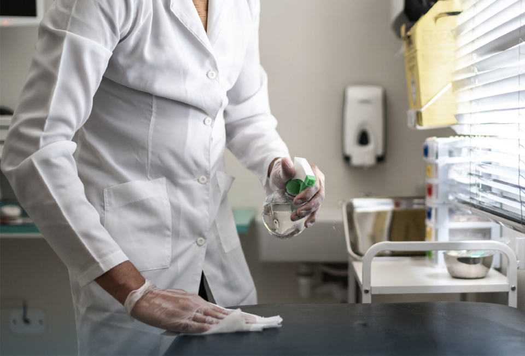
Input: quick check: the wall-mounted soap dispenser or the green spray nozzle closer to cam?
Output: the green spray nozzle
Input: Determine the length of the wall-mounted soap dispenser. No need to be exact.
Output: 0.3m
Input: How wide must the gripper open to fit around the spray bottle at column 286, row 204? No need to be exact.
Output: 0.1m
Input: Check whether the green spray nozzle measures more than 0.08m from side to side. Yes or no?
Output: no
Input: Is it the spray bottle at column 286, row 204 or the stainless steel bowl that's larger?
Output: the spray bottle
